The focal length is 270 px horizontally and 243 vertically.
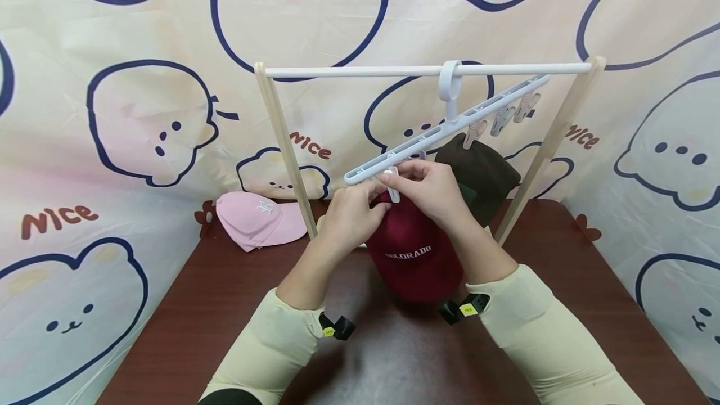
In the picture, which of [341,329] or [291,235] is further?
[291,235]

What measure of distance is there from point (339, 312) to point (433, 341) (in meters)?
0.189

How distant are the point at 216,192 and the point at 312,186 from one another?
269 mm

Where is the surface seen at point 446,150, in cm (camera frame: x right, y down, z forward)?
(15.2, -11.1, 50.9)

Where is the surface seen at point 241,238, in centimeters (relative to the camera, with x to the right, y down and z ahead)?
(-29.6, 9.4, 63.8)

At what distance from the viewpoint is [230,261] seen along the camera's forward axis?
0.637m

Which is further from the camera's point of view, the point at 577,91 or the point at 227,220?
the point at 227,220

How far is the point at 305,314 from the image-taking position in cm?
32.3

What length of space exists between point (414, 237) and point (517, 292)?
0.157 meters

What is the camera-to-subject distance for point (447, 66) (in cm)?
33.6

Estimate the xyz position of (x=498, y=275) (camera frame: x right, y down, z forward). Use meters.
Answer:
(0.161, 0.098, 0.327)

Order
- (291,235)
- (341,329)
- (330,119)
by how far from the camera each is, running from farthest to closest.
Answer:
1. (291,235)
2. (330,119)
3. (341,329)

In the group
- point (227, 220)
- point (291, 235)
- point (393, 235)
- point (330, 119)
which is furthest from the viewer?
point (291, 235)

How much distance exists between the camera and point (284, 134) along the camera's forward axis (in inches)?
16.76

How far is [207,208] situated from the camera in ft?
2.362

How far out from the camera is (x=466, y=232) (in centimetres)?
33.2

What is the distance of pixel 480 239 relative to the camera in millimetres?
330

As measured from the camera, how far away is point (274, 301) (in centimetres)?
33.0

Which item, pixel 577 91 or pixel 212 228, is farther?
pixel 212 228

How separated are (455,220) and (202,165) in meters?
0.609

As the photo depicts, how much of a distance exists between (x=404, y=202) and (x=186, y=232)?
54.6 centimetres

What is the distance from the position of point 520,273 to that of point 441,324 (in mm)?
277

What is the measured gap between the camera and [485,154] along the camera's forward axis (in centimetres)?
46.3
